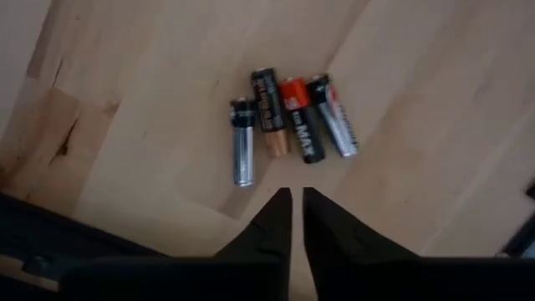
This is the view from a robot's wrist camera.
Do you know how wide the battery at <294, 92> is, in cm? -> About 1.3 centimetres
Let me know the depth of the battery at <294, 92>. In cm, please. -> About 15.4 centimetres
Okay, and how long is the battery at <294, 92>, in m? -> About 0.053 metres
